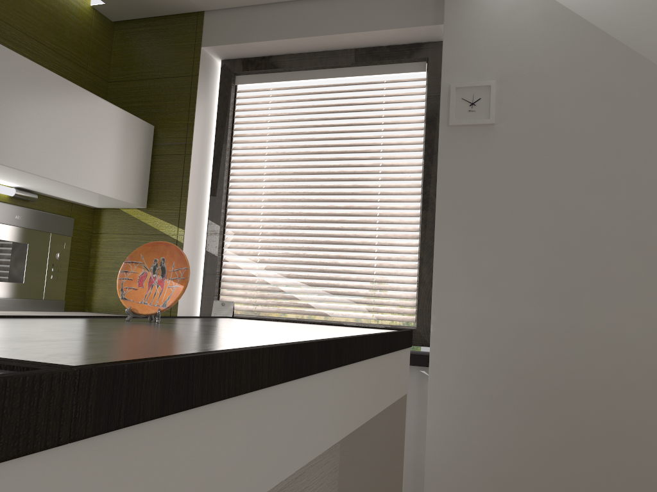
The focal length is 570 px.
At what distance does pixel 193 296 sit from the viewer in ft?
9.60

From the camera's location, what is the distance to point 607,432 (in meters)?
2.06

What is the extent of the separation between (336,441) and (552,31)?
1948 millimetres

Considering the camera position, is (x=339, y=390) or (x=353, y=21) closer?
(x=339, y=390)

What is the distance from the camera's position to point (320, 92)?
2908 mm

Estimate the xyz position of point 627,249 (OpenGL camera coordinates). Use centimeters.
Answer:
(111, -1, -211)

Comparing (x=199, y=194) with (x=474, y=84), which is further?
(x=199, y=194)

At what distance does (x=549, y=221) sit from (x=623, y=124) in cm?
46

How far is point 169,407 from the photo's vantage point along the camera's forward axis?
0.53 metres

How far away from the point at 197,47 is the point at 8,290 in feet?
4.89

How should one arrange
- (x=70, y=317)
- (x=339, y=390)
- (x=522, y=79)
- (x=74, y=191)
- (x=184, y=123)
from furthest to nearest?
1. (x=184, y=123)
2. (x=74, y=191)
3. (x=522, y=79)
4. (x=70, y=317)
5. (x=339, y=390)

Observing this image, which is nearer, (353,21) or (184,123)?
(353,21)

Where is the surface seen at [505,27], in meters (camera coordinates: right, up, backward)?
(0.73, 0.90, -2.35)

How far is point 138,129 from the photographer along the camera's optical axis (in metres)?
2.82

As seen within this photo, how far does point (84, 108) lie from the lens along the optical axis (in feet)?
8.09

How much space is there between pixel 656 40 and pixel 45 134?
240cm

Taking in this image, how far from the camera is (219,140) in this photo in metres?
3.01

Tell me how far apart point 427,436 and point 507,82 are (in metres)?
1.46

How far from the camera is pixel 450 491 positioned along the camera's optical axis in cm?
220

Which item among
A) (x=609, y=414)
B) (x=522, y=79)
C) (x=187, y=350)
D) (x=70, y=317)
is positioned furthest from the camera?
(x=522, y=79)

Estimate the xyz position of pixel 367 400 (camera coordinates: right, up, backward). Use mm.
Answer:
(87, -349, -1280)

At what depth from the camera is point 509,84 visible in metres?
2.31

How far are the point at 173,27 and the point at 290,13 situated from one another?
661 mm
